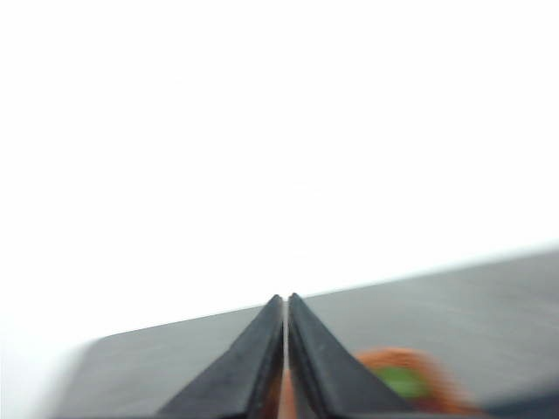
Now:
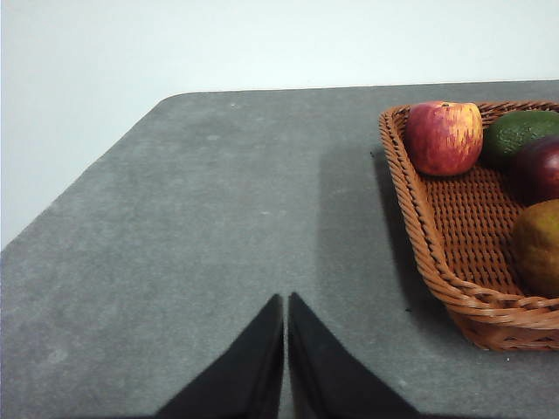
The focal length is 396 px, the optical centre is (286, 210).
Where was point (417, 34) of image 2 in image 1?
[297, 262]
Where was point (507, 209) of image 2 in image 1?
out of view
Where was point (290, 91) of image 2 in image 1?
[199, 321]
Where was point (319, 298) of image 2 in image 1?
out of view
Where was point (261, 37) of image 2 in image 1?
[167, 284]
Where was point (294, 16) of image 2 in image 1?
[195, 264]
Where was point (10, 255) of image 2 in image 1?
out of view
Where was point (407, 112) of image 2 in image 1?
hidden
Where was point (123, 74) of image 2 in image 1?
[31, 335]
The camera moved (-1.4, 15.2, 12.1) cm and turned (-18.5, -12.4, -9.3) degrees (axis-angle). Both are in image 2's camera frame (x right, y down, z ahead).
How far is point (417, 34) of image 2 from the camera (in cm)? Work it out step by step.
Same point in image 1: (297, 262)
Lens distortion: small
With the camera's turn undone = (297, 262) rotated by (18.5, 12.4, 9.3) degrees = (387, 141)
Shift in y = 141 - 34 = 107 px
Pixels from centre = 141 - 210 = -69 px
Depth = (focal length * move down - pixels from centre * move ahead) / shift = (396 * 15.2 - (-69) * 12.1) / 107 = (6019.2 - (-834.9)) / 107 = 6854.1 / 107 = 64.1 cm
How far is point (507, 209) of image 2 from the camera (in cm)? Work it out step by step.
Same point in image 1: out of view, so can't triangulate
Depth by eye: about 33.9 cm
